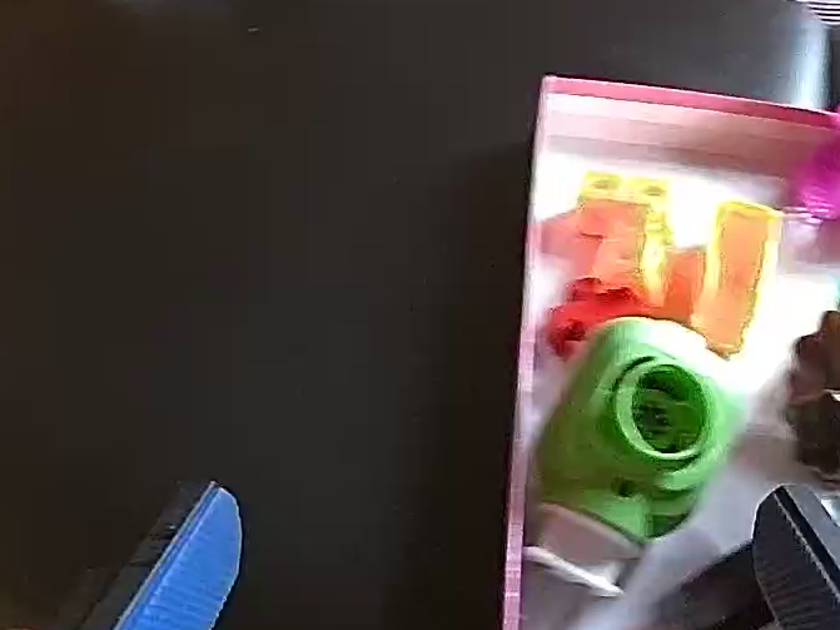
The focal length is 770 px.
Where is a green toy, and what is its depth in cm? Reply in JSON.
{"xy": [642, 421], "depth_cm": 20.6}
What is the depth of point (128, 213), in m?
0.314
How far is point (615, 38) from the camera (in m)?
0.448
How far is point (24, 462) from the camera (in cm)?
22.5
